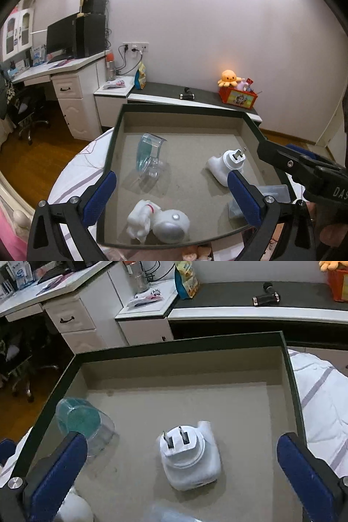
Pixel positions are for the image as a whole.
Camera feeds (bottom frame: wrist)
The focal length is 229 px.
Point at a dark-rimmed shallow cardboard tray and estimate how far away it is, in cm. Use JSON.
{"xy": [290, 383], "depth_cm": 19.0}
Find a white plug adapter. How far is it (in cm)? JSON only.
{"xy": [189, 458], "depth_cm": 16.0}
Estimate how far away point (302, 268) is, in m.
0.979
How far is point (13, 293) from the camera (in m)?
1.677
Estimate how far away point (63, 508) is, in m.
0.154
